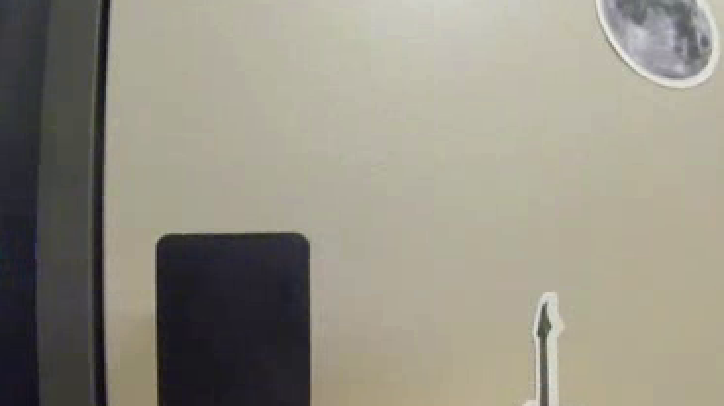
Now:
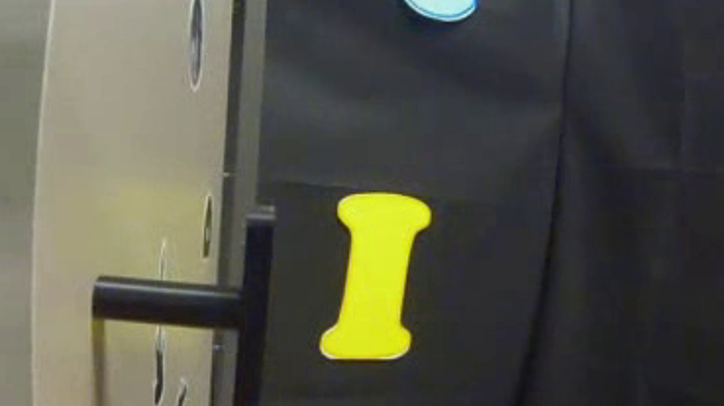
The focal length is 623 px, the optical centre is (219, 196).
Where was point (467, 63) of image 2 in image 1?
hidden
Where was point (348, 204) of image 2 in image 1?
hidden
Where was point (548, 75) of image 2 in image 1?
out of view
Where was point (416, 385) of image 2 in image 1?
out of view
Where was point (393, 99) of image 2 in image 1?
hidden
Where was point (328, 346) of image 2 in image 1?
out of view
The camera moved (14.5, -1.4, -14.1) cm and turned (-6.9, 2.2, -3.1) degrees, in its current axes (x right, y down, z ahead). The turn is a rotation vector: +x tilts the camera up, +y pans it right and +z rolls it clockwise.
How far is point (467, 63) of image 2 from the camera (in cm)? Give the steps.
Same point in image 1: hidden, so can't triangulate
Depth: about 80.8 cm
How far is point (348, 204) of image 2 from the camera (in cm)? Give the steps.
Same point in image 1: hidden, so can't triangulate
Depth: about 79.3 cm
